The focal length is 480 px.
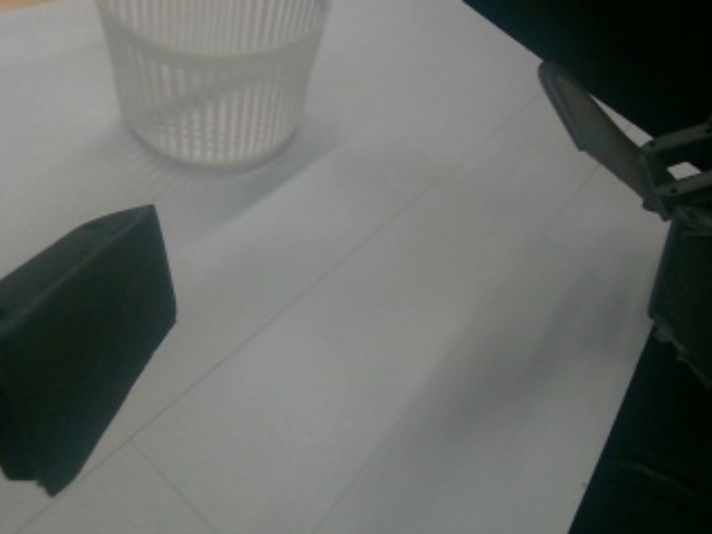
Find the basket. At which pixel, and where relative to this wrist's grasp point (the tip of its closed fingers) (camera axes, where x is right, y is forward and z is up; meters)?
(210, 76), offset (-0.087, 0.153, 0.097)

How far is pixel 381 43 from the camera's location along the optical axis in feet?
1.53

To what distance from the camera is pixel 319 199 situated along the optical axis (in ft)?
1.12

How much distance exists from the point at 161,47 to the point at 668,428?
1.260 feet

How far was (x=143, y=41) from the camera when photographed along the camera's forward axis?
0.804 ft

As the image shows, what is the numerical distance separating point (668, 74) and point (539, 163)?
44.0 cm

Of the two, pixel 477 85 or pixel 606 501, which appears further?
pixel 477 85

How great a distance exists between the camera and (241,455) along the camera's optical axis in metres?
0.24

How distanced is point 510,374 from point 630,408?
0.09 metres

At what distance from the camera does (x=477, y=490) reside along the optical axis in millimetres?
259

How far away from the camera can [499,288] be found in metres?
0.34

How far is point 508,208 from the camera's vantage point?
390mm

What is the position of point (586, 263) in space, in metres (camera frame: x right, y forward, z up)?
(0.186, 0.381, 0.003)

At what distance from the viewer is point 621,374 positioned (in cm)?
33.0

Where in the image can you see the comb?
(592,123)

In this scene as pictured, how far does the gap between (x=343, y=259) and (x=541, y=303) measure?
149 millimetres

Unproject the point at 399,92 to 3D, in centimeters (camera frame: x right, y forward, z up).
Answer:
(3.9, 43.3, 15.7)

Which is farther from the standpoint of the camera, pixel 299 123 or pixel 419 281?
pixel 299 123

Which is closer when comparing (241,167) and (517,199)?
(241,167)
